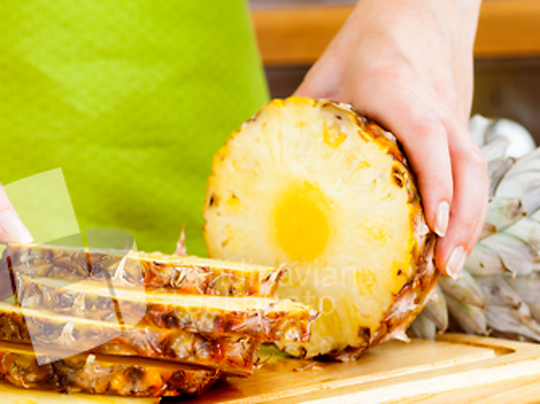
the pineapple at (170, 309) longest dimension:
12.0cm
